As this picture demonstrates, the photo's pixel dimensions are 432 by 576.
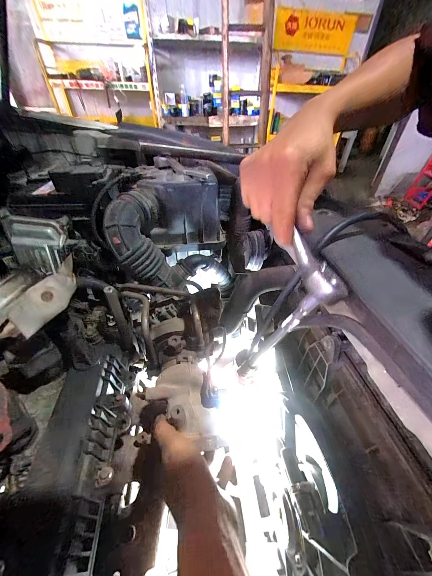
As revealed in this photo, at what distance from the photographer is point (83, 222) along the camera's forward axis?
1.561ft

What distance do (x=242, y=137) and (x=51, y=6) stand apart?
1692 millimetres

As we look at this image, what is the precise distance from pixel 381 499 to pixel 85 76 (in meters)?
2.669

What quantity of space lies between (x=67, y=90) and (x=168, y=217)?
2.384 metres

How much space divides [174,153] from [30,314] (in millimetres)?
467

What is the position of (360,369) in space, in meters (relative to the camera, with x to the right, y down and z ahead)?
(0.184, 0.103, 0.289)

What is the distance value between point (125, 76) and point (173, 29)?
528 millimetres

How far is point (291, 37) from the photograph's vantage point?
1695 millimetres

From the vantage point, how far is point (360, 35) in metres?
1.790

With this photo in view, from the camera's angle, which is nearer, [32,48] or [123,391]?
[123,391]

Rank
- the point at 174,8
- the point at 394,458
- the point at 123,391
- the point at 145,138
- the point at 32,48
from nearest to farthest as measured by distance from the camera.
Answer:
1. the point at 394,458
2. the point at 123,391
3. the point at 145,138
4. the point at 174,8
5. the point at 32,48

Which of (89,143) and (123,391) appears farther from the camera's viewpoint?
(89,143)

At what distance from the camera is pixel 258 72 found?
1902 mm

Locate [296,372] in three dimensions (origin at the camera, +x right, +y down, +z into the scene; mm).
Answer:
(142, 149, 399)

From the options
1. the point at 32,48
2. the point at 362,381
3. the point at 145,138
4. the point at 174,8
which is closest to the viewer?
the point at 362,381

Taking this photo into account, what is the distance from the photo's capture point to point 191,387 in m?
0.306

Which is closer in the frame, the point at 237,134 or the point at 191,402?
the point at 191,402

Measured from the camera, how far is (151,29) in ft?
4.736

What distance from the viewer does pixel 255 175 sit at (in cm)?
22.4

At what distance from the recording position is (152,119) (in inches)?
85.29

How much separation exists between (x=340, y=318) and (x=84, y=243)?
0.465m

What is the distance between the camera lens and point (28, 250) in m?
0.431

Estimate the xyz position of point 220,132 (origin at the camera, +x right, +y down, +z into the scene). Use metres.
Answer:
(0.040, -1.531, 2.234)
